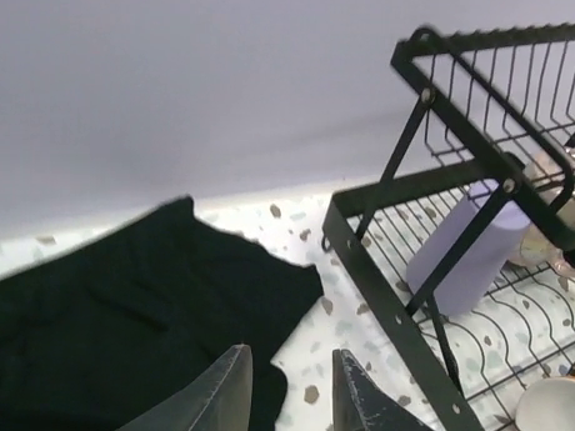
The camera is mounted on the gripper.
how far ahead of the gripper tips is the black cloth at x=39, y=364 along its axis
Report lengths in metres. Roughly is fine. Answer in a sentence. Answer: The approach-axis offset between the TCP and the black cloth at x=39, y=364 is 0.13 m.
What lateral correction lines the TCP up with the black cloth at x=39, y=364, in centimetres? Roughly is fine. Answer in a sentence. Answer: The lateral offset of the black cloth at x=39, y=364 from the gripper fingertips is 22 cm to the left.
